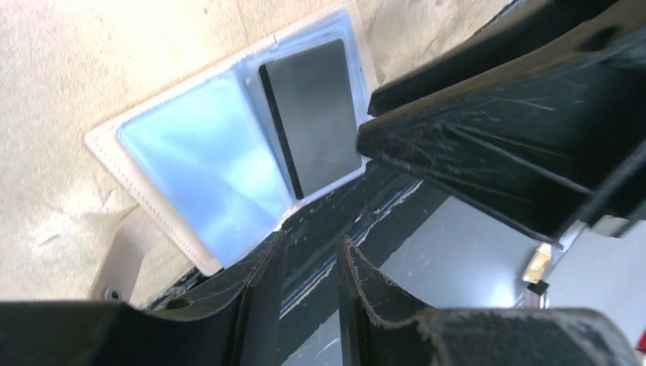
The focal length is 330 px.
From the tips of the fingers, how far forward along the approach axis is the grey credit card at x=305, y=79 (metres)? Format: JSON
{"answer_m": 0.086}
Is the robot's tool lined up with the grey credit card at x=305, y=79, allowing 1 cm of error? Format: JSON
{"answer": false}
